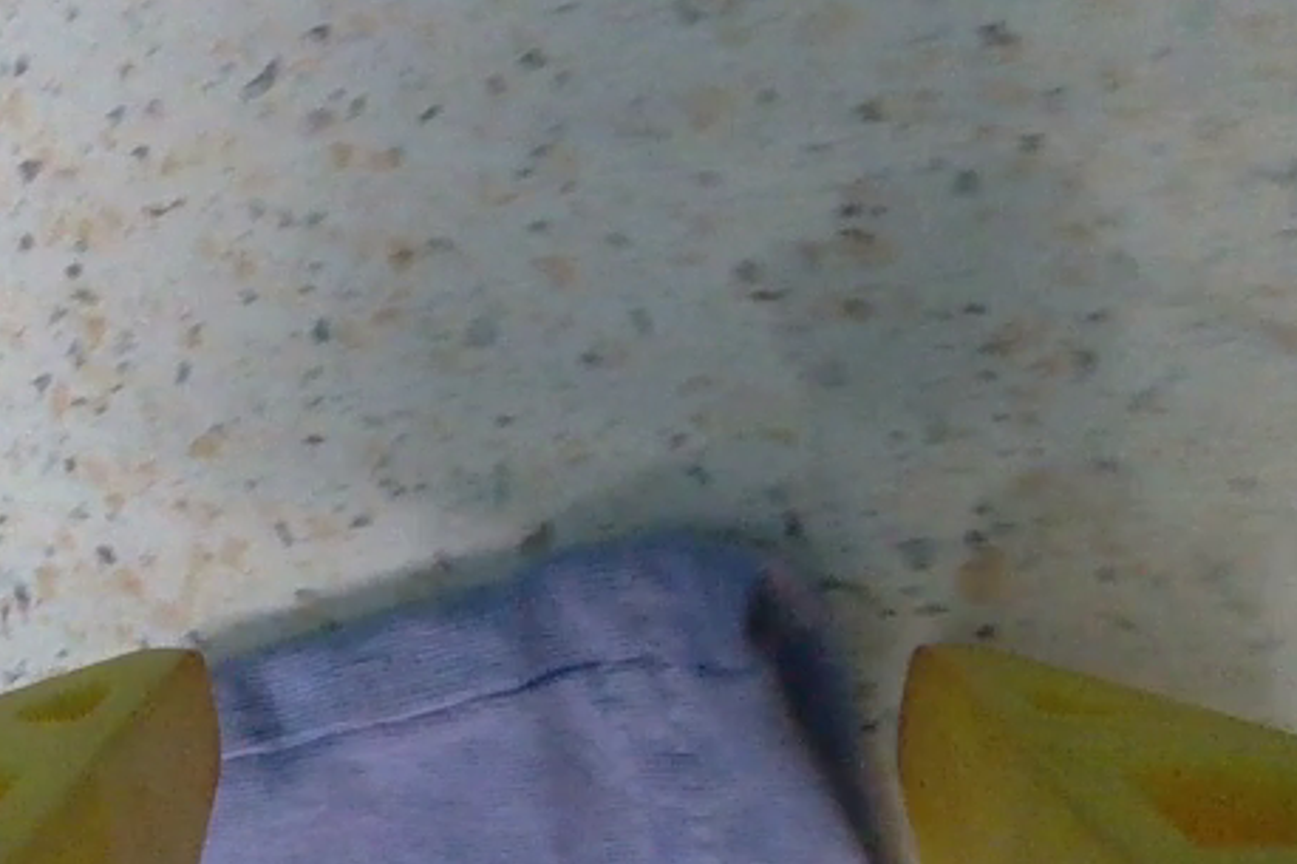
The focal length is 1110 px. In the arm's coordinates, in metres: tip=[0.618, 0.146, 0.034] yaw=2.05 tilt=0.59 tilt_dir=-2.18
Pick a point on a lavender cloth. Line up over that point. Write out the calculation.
Lavender cloth: at (556, 763)
Going straight down, the gripper lands at: (597, 660)
Gap right in the picture ≈ -0.004 m
Gap up in the picture ≈ -0.010 m
Picture right, in the arm's axes = (cos(yaw), sin(yaw)) = (cos(2.05), sin(2.05)) = (-0.461, 0.887)
Picture up, in the arm's axes = (-sin(yaw), cos(yaw)) = (-0.887, -0.461)
Move = gap right * picture right + gap up * picture up = -0.004 * (-0.461, 0.887) + (-0.010) * (-0.887, -0.461) = (0.011, 0.001) m
Target = tip + move = (0.618, 0.146) + (0.011, 0.001) = (0.629, 0.147) m
Length of the move = sqrt(0.011^2 + 0.001^2) = 0.011 m
Already lined up (within 0.02 m)? 0.011 < 0.02, so yes
